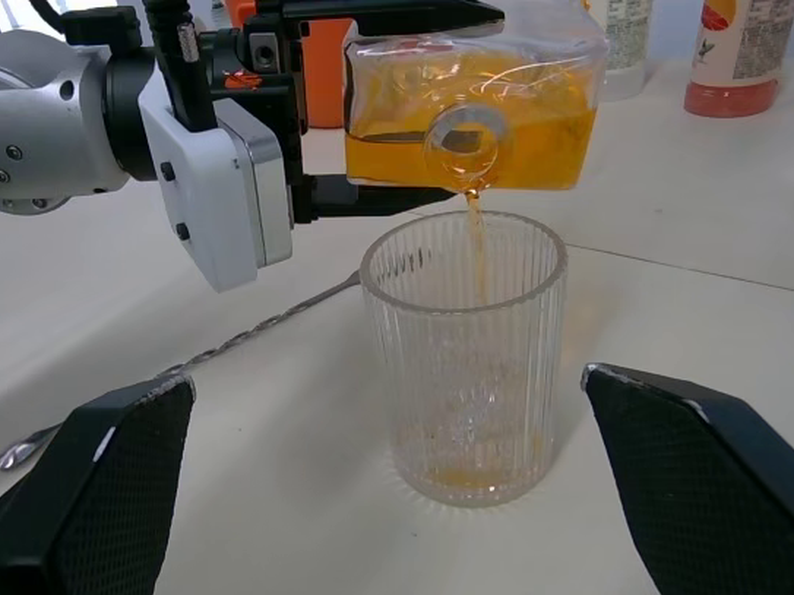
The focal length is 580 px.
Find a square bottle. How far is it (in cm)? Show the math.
Position in the image: (474, 100)
Edge pixels: (345, 95), (597, 95)
Size in pixels = 597 - 345 = 252 px
Actual size: about 8.1 cm
Depth = focal length * actual size / size in pixels = 580 * 8.1 / 252 = 18.6 cm
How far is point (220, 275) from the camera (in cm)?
17.1
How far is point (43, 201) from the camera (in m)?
0.229
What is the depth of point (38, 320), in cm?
39.2
